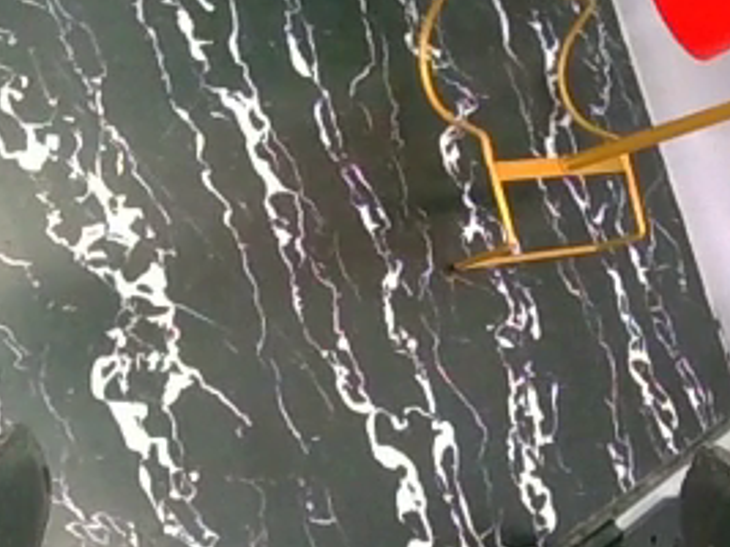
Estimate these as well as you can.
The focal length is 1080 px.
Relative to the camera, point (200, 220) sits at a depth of 0.554 m.
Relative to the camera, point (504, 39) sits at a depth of 0.751 m.
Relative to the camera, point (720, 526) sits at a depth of 0.127 m.
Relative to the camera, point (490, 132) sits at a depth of 0.722 m.
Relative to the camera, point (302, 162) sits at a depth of 0.607 m.
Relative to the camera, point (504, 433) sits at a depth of 0.674 m.
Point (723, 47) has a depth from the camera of 0.544 m.
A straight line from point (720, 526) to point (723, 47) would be 0.461 m long.
